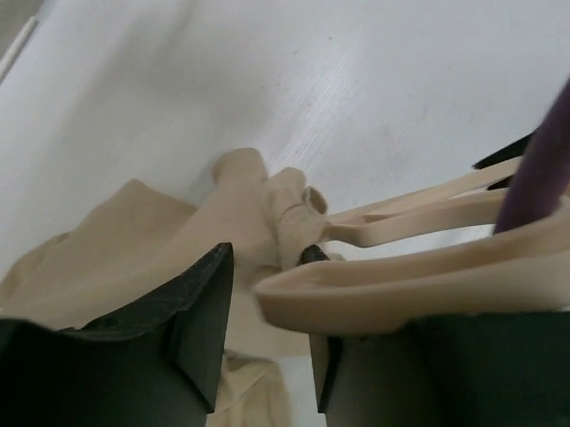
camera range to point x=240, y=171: 436mm
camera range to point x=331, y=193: 446mm
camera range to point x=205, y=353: 104mm
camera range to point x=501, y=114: 446mm
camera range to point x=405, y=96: 452mm
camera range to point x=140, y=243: 422mm
